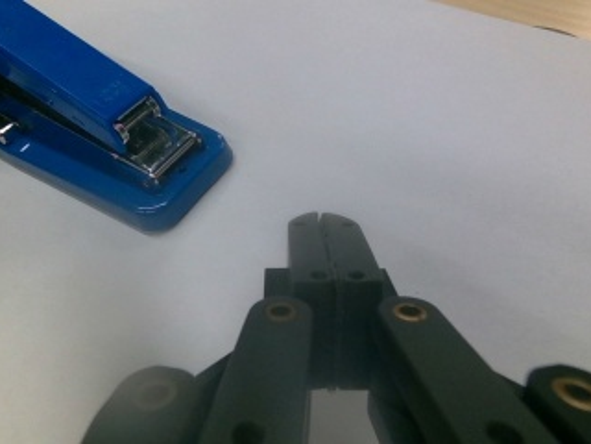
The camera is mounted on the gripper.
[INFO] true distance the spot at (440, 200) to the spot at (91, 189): 131 mm
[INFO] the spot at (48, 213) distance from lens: 157 mm
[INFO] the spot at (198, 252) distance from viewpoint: 143 mm
